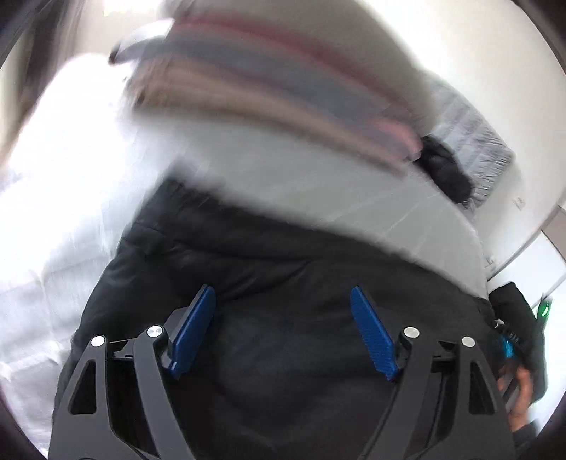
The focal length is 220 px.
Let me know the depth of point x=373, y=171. around 52.7cm
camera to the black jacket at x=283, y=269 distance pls around 21.1cm
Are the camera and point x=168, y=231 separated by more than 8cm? yep
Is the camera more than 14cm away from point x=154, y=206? yep
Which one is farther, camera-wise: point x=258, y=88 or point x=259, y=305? point x=258, y=88
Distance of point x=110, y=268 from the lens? around 13.0cm
